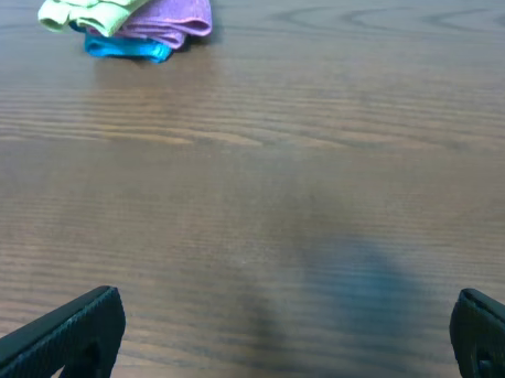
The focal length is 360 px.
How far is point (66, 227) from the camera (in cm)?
26.0
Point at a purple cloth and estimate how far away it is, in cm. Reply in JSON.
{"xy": [174, 15], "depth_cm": 38.0}
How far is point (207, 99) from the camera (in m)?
0.36
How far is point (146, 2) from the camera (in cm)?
35.7
